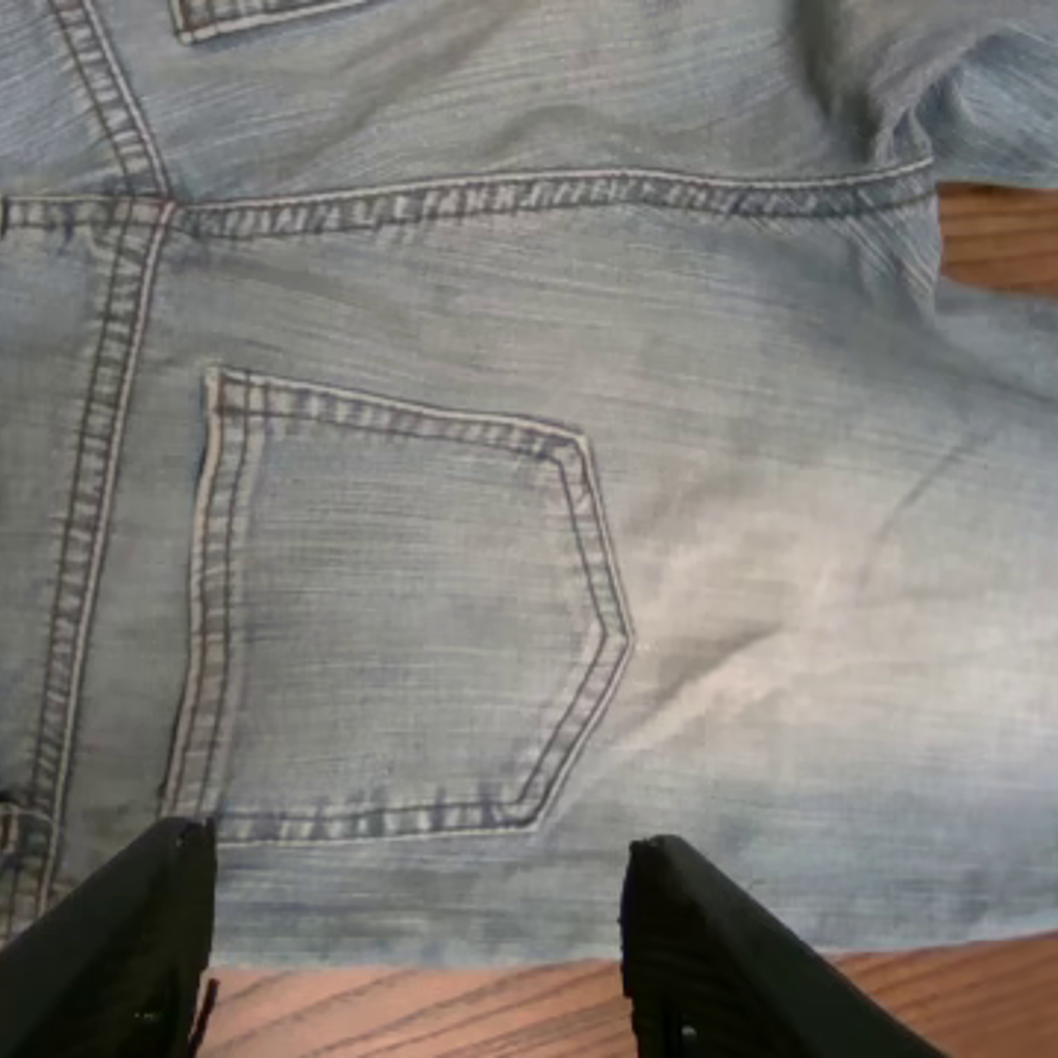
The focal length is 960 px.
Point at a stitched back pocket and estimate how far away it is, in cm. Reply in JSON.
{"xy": [412, 630], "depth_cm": 27.9}
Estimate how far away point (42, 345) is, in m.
0.24
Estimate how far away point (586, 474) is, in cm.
28.2
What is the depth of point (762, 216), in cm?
28.1
